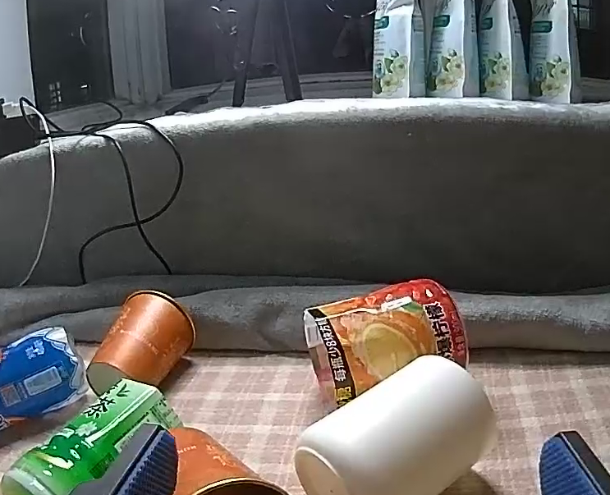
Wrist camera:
Q: Which of the white cup at column 397, row 456 and the spot at column 16, row 386 is at the greater distance from the camera?
A: When the white cup at column 397, row 456 and the spot at column 16, row 386 are compared by camera distance, the farther is the spot at column 16, row 386.
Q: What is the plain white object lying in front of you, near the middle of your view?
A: It is a smooth white cylindrical container, like a cup, lying on its side.
Q: What distance separates the spot at column 17, row 396 from the camera in centimeters?
A: Along the camera's viewing axis, the spot at column 17, row 396 is 34.1 cm out.
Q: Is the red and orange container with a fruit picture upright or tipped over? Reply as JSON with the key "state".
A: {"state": "tipped over"}
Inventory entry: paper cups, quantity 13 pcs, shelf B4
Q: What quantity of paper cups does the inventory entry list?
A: 13 pcs
Q: What is the depth separation between the green tea cup at column 89, row 452 and the grey rolled blanket at column 557, row 312, the farther of the two in centimeters?
A: Along the viewing axis, the grey rolled blanket at column 557, row 312 lies beyond the green tea cup at column 89, row 452 by 11.6 cm.
Q: Tell me if the orange-juice cup at column 389, row 345 is farther away than the spot at column 172, row 400. Answer yes or no.
A: No
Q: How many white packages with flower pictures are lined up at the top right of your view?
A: Four packages
